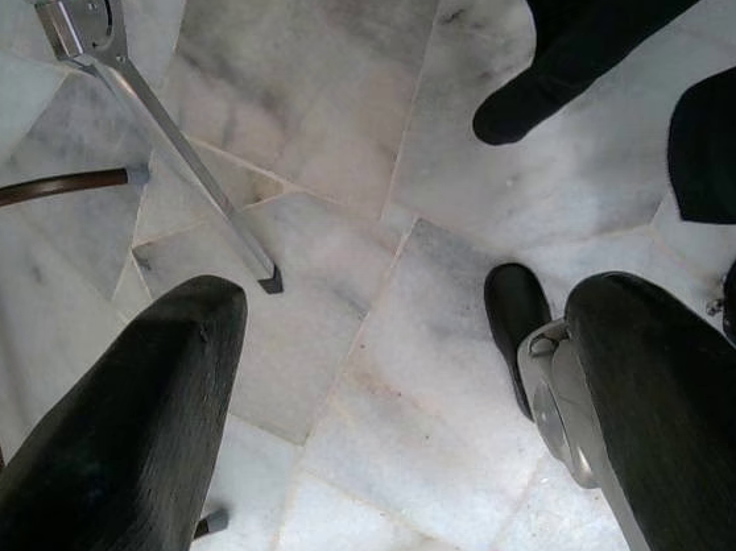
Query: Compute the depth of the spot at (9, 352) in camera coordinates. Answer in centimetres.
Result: 73.0 centimeters
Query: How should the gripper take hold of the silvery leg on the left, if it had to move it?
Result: Grip the straight bar gently, avoiding the hinge
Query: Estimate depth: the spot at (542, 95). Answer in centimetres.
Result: 21.8 centimeters
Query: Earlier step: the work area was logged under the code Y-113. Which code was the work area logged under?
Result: The work area was logged under the code Y-113.
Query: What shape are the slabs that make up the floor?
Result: Irregular, straight-edged polygons
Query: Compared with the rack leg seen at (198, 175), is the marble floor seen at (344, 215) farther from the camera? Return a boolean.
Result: true
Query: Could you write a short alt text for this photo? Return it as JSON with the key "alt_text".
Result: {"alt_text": "Looking down between two dark gripper fingers at a pale stone floor, with a metal leg on the left and black footwear on the right."}
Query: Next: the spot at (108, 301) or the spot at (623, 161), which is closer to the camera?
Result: the spot at (623, 161)
